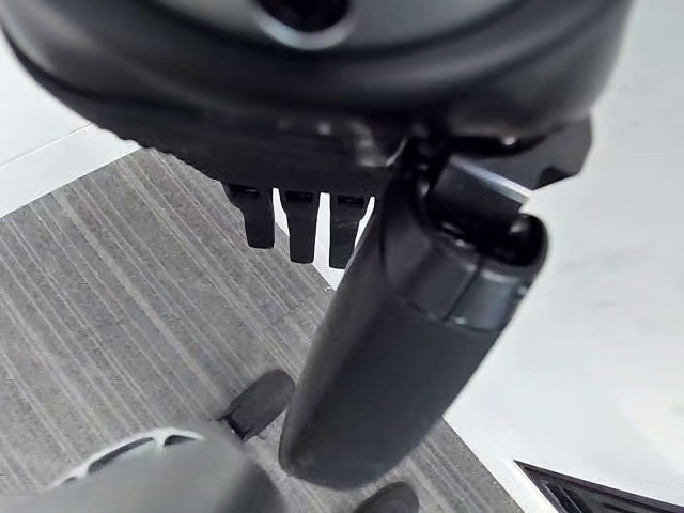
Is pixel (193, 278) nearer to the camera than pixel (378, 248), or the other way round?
pixel (378, 248)
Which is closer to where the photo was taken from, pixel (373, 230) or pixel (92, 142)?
pixel (373, 230)
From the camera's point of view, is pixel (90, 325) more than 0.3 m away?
yep
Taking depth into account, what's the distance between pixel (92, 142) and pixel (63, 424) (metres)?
0.473
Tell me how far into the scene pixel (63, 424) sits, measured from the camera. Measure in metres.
0.510
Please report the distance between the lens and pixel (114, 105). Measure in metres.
0.052
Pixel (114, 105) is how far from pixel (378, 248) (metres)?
0.049
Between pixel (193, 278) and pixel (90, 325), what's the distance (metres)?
0.178
